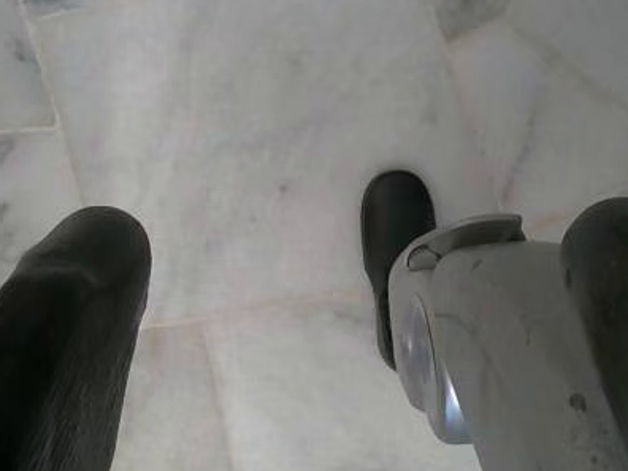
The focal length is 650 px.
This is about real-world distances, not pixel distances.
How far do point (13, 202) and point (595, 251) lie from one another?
61.2 cm

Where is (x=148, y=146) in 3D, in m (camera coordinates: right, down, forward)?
(-0.154, -0.083, 0.597)

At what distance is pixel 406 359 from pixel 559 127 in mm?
341

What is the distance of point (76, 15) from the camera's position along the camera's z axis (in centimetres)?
58.2

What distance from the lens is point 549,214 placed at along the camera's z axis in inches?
23.51

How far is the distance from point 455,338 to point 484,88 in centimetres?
41.5

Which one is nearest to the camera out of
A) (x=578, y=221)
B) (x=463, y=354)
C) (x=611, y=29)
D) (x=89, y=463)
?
(x=89, y=463)

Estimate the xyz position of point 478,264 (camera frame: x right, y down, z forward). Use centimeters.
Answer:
(5.8, 1.0, 22.8)

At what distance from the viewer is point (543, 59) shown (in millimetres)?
579

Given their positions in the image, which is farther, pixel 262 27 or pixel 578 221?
pixel 262 27

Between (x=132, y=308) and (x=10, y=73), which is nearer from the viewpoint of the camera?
(x=132, y=308)

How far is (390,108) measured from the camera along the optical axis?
1.931 feet

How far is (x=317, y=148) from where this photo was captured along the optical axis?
1.952 ft

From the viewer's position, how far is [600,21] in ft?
1.880

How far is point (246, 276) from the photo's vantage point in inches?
24.07

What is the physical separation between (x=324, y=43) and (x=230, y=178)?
0.151m

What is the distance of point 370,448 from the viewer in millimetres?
626

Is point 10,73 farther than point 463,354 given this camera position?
Yes

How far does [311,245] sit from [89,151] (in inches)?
8.87

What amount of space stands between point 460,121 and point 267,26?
197 mm

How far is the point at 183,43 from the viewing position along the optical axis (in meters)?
0.583

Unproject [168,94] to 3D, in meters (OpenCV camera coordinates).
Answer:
(-0.134, -0.130, 0.590)

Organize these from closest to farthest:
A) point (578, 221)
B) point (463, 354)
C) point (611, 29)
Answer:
1. point (578, 221)
2. point (463, 354)
3. point (611, 29)
